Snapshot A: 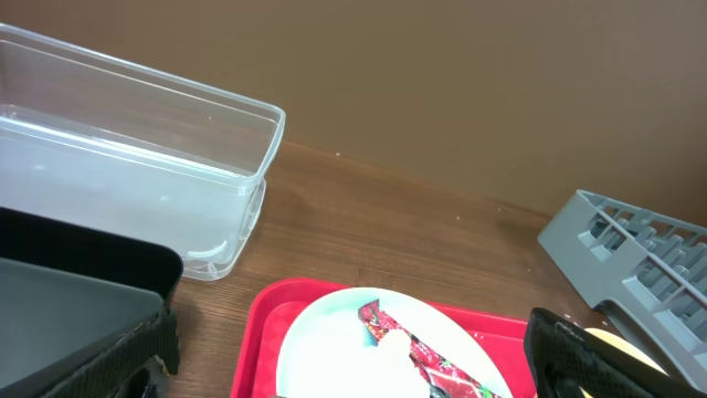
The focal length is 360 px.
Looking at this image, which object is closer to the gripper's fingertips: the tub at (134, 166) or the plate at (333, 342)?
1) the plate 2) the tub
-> 1)
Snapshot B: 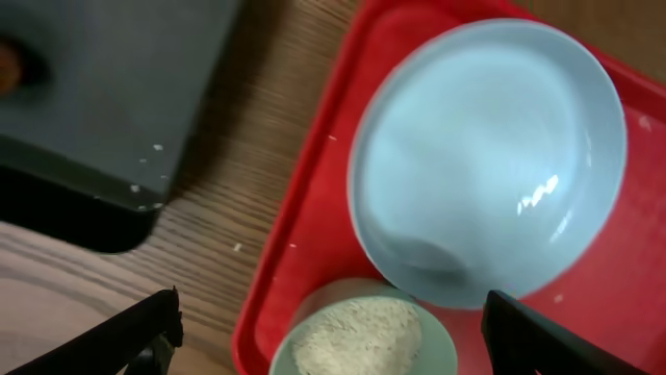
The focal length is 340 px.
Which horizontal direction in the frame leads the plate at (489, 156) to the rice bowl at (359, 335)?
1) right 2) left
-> 2)
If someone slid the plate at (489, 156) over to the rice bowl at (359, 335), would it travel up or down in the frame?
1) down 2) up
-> 1)
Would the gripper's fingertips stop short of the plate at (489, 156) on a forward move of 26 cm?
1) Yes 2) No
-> 2)
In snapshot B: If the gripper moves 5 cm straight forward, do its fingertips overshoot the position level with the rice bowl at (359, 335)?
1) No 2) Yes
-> 1)
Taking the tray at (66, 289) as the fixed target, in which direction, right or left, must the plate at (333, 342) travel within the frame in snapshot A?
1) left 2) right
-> 1)
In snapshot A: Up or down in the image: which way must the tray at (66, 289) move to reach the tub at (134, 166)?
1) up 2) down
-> 1)
